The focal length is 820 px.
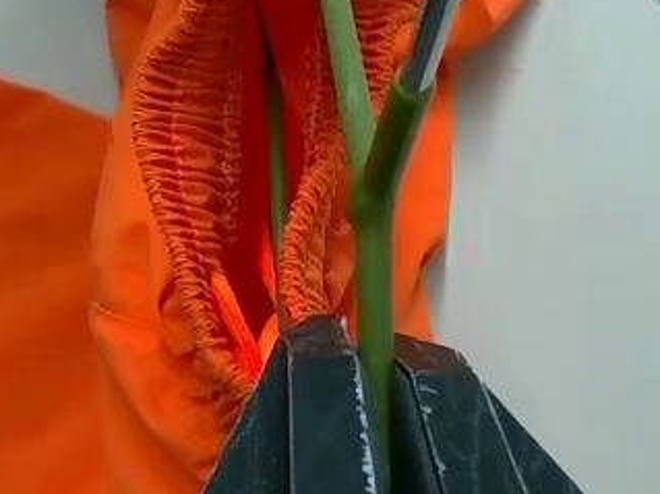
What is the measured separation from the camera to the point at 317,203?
131mm

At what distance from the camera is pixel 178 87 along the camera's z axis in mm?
144

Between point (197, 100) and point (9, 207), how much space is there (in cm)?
13.1

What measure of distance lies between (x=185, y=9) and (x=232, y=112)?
0.76 inches

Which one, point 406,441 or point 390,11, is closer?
point 406,441

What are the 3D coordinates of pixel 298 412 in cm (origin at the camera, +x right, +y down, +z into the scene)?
(-0.3, 1.4, 7.0)

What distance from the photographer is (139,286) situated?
0.476ft

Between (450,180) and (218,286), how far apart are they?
12.2 centimetres

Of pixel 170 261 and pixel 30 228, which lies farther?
pixel 30 228

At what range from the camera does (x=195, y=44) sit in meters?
0.143

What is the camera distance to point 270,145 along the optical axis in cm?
15.1

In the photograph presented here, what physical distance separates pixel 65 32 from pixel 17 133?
49mm

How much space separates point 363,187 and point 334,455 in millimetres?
34

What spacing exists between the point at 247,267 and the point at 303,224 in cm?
1.6

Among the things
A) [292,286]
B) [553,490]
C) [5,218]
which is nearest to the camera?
[553,490]

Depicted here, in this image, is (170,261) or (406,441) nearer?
(406,441)

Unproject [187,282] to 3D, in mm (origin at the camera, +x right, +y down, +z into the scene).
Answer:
(-24, 6, 135)

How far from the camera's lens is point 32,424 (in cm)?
22.6

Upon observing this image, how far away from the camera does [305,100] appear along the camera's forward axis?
15.2 cm

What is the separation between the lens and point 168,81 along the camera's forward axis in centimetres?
14.4

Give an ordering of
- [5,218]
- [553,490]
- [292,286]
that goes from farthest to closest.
1. [5,218]
2. [292,286]
3. [553,490]

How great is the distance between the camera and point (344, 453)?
0.066 metres

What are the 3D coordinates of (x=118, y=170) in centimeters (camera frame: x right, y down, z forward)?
(-3.9, -1.4, 15.2)
